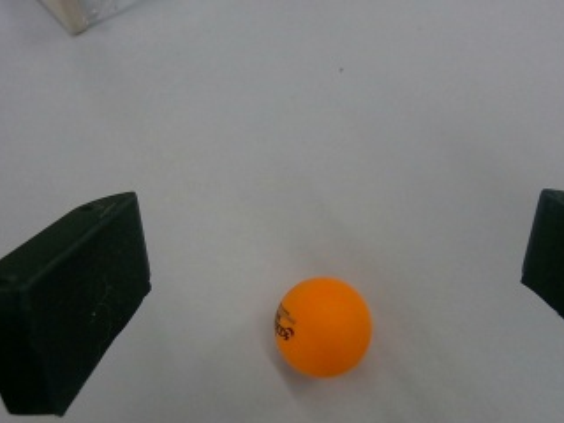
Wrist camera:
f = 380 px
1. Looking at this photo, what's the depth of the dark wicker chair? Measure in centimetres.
I don't see the dark wicker chair anywhere in the frame.
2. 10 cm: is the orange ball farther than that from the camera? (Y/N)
Y
